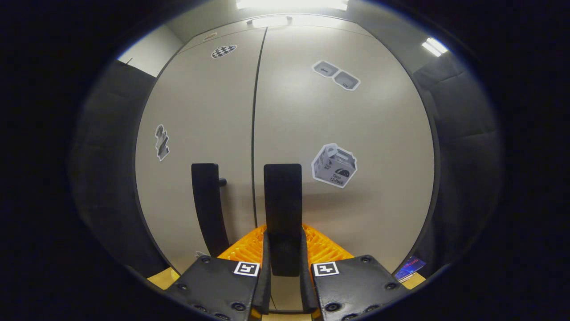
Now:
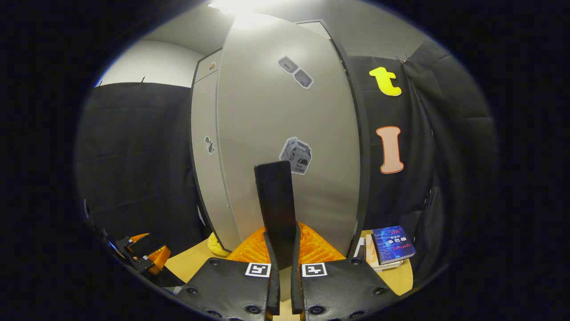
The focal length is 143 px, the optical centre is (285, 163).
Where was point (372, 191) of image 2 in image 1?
hidden
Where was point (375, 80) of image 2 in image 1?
hidden
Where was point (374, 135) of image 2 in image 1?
hidden
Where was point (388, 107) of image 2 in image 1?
hidden
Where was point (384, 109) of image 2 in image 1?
hidden
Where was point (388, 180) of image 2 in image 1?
hidden
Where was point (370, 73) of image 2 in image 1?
hidden
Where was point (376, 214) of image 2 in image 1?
hidden
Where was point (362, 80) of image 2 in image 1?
hidden
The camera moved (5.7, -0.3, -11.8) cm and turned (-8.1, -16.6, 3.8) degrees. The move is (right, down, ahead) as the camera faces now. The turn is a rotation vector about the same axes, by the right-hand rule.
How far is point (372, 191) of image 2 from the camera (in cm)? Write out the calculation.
Same point in image 1: hidden, so can't triangulate
Depth ≈ 74.4 cm
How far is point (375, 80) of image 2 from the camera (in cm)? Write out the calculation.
Same point in image 1: hidden, so can't triangulate
Depth ≈ 64.9 cm
